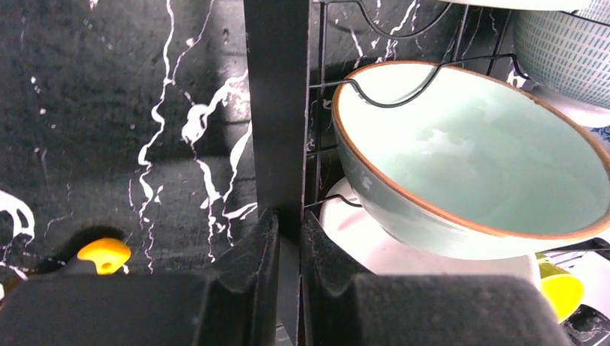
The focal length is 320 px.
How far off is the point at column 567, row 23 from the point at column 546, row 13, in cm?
1.4 cm
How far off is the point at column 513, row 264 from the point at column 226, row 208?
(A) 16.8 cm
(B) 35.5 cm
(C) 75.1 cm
(A)
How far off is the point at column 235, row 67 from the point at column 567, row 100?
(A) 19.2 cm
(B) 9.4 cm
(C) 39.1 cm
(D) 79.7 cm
(A)
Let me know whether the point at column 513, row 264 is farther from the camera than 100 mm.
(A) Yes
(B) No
(A)
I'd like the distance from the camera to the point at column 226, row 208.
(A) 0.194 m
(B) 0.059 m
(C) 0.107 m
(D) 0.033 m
(A)
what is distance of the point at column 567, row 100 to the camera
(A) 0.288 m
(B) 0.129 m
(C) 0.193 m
(C)
